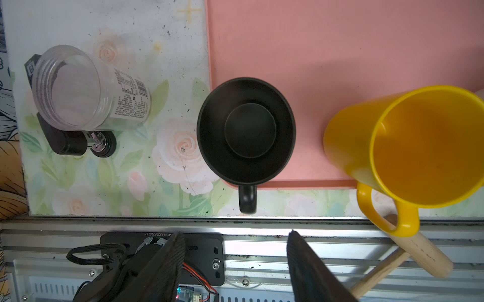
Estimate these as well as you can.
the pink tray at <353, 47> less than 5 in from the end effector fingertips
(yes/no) no
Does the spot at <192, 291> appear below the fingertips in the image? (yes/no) yes
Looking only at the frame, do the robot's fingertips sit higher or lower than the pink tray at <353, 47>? lower
